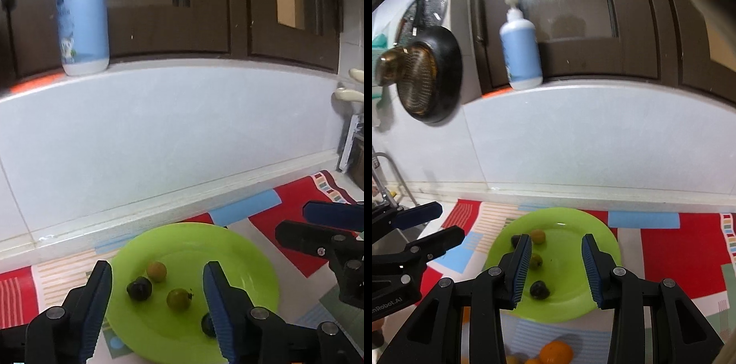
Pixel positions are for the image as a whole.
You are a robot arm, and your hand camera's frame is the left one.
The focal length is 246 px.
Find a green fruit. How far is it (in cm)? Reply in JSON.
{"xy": [177, 299], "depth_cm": 25.4}
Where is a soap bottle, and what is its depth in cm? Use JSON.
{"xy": [81, 18], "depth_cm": 19.4}
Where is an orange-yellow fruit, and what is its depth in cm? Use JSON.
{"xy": [156, 271], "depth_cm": 29.0}
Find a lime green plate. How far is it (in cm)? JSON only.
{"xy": [248, 273], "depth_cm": 29.0}
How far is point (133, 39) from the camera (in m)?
0.279
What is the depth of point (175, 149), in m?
0.325
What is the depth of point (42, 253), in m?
0.312
